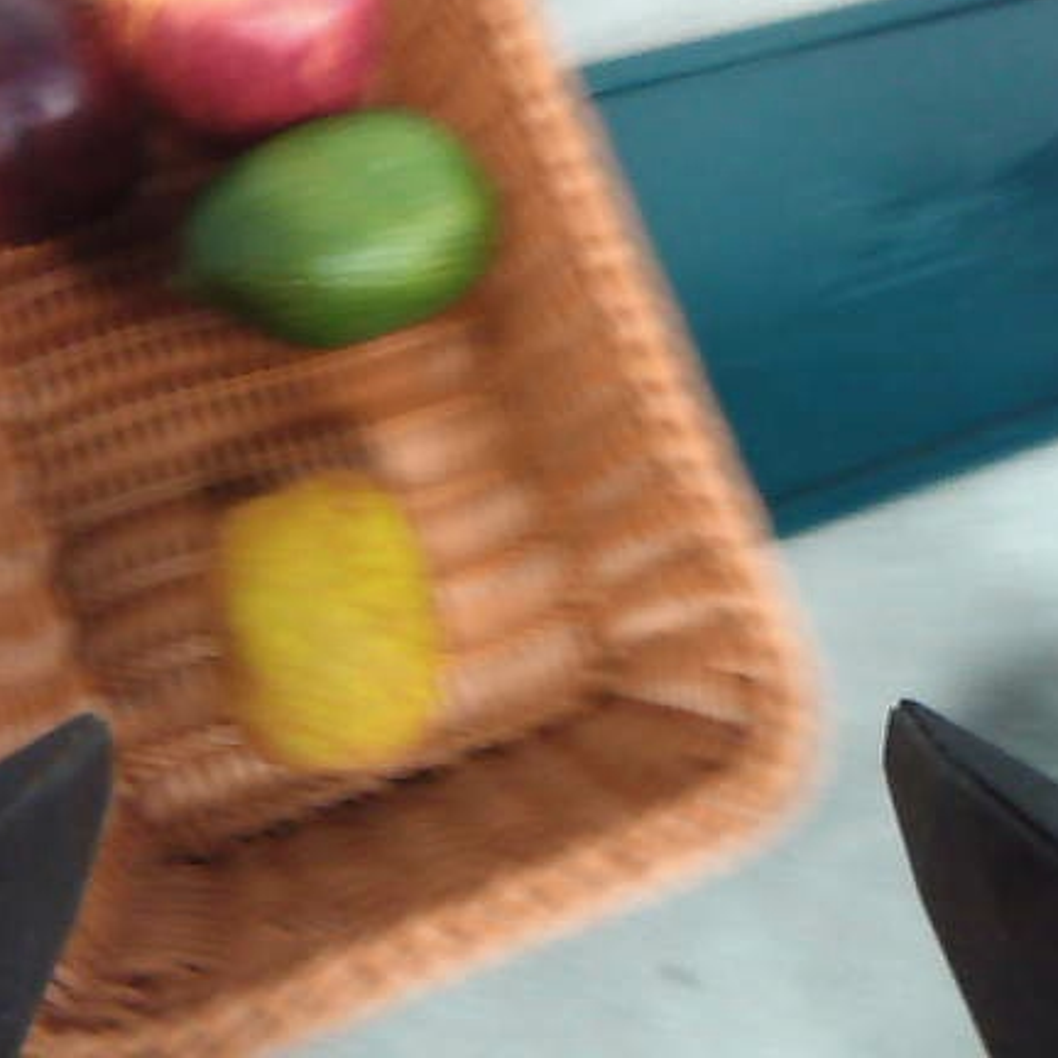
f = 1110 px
[INFO] estimated 3D distance, the green fruit located at 341,226 to the dark purple fruit located at 11,106: 3.1 inches.
[INFO] the golden-brown fruit located at 331,618 vs the plate located at 924,226 farther: The plate.
[INFO] the green fruit located at 341,226 grasp width: 2.2 inches.
[INFO] the green fruit located at 341,226 len: 3.2 inches.
